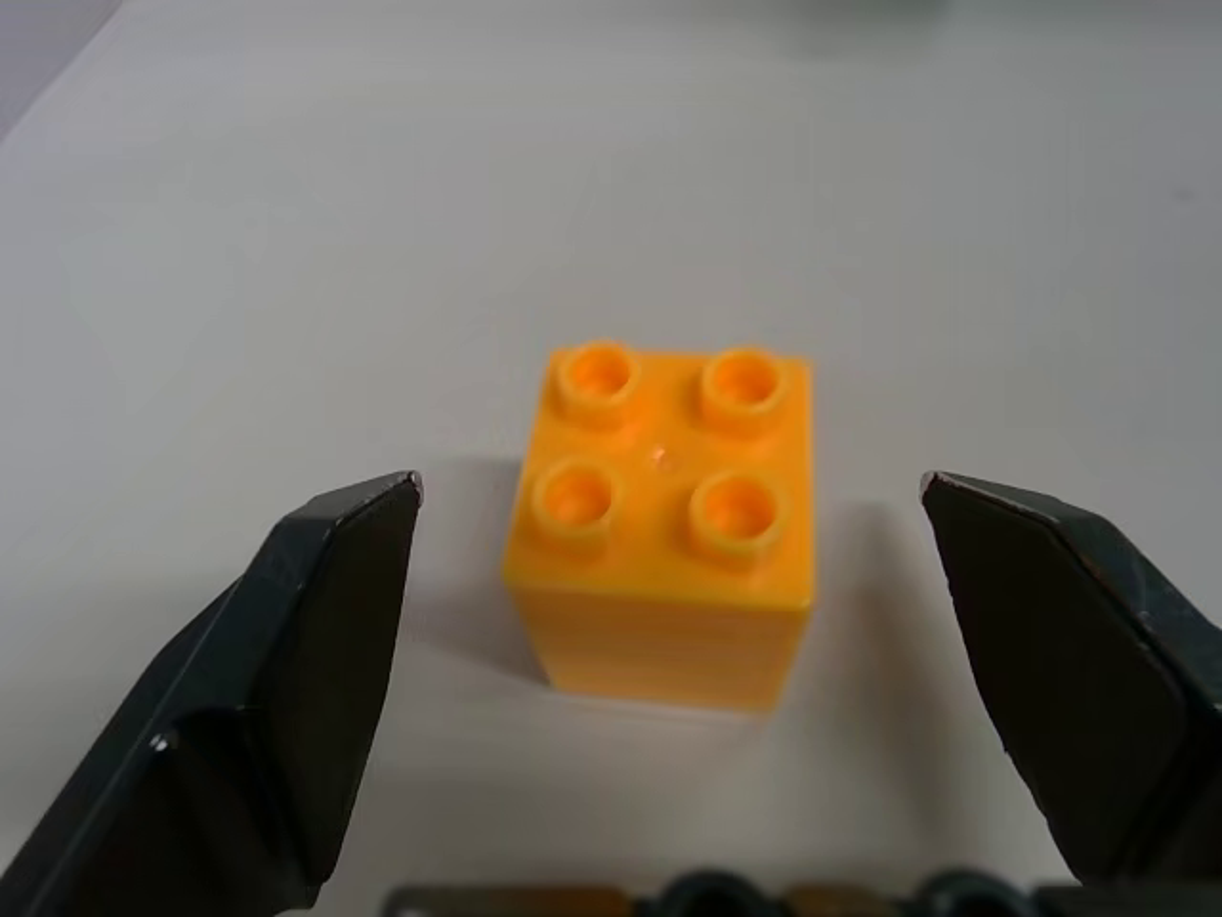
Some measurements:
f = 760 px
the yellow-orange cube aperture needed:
1 inch
